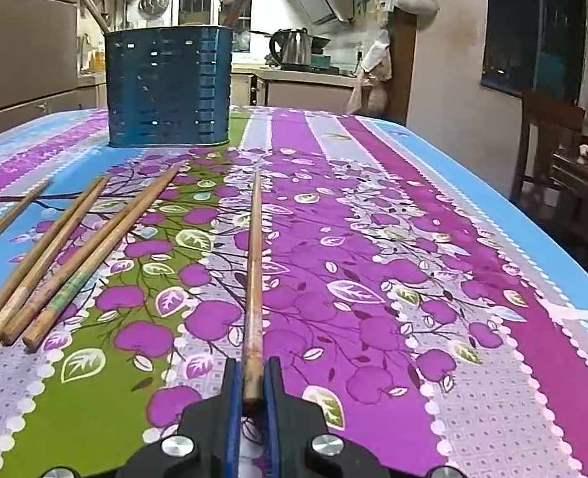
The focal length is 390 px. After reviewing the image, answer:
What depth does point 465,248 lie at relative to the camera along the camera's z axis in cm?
25.3

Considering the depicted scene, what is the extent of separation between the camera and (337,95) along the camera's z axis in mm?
1734

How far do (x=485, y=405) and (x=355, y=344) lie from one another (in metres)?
0.061

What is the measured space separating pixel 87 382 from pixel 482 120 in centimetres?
186.8

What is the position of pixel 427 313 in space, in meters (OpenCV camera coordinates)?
(0.066, 0.035, 0.179)

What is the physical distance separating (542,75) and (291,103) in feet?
4.573

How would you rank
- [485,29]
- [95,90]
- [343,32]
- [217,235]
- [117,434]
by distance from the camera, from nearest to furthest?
[117,434] < [217,235] < [485,29] < [95,90] < [343,32]

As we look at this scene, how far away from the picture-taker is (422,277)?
20.9cm

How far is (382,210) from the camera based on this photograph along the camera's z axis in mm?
295

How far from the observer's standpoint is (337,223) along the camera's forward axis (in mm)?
263

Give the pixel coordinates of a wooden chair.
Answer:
(548, 142)

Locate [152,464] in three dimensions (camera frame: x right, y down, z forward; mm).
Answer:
(-28, 45, 64)

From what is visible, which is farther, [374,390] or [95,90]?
[95,90]

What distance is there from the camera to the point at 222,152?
40.2cm

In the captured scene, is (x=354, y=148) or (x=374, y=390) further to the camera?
(x=354, y=148)

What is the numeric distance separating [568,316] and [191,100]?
1.325ft

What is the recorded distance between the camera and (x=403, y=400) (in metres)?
0.128

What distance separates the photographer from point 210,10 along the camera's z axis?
317.7cm
